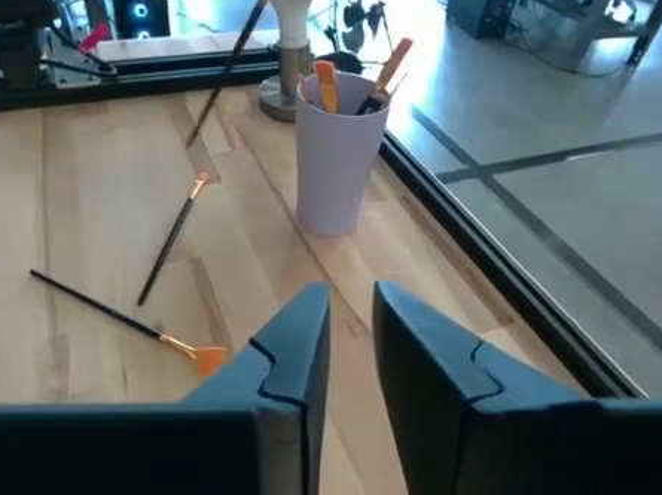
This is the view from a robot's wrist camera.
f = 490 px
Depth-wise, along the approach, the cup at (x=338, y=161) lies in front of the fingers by 0.287 m.
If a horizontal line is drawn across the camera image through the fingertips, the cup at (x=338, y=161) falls above it.
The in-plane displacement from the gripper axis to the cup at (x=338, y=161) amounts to 0.008 m right and 0.035 m down.
